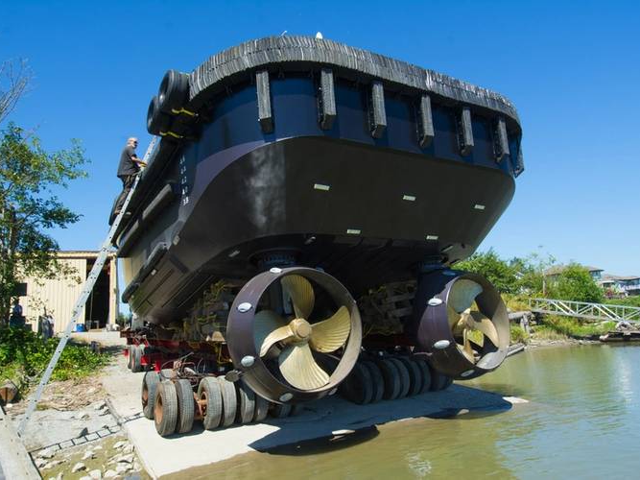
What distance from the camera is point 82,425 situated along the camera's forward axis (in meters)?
7.55

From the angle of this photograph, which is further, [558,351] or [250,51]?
[558,351]

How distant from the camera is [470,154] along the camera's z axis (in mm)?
6626

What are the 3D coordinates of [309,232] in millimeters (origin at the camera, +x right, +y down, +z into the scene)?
(-133, -92, 6071)

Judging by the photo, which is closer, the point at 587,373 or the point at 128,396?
the point at 128,396

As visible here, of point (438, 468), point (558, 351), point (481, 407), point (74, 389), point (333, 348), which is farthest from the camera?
point (558, 351)

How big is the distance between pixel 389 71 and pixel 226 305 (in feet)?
13.3

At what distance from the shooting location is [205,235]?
653 cm

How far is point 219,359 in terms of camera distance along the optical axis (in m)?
7.63

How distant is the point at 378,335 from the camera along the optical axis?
370 inches

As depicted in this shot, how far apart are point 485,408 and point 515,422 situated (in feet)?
3.45

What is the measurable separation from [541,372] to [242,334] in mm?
11075

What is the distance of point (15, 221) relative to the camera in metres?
15.5

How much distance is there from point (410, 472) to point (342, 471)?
740mm

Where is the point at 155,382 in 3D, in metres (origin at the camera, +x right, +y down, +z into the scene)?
(-2.59, 2.25, 7.59)

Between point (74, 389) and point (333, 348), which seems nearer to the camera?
point (333, 348)

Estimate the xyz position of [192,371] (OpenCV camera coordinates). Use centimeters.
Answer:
(-197, 202, 743)

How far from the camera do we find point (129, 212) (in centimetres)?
958

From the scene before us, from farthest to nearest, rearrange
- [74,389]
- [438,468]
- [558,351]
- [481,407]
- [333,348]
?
1. [558,351]
2. [74,389]
3. [481,407]
4. [333,348]
5. [438,468]

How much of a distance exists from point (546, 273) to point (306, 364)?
45.8m

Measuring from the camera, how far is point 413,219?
6753 mm

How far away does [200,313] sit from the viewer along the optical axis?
27.2 ft

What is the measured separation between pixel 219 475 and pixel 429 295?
384cm
